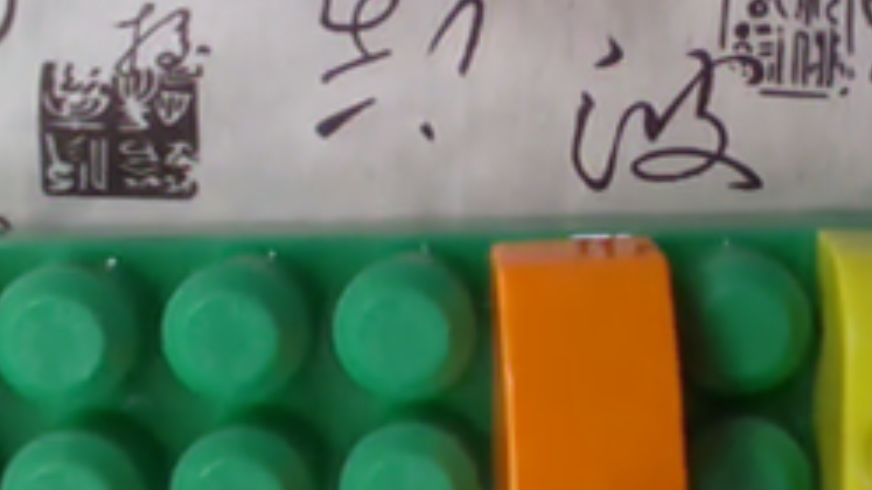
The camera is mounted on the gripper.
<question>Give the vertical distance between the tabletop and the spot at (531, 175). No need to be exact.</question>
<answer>0cm</answer>
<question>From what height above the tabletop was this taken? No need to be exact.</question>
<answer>33cm</answer>
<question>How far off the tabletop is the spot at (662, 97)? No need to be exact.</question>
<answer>0cm</answer>
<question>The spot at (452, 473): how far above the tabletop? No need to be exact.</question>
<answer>4cm</answer>
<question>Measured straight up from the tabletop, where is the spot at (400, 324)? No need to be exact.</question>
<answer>4cm</answer>
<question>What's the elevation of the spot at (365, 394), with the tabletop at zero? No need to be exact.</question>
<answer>2cm</answer>
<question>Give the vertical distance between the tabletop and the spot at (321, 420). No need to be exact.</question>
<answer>2cm</answer>
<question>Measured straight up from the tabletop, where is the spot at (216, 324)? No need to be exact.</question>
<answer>4cm</answer>
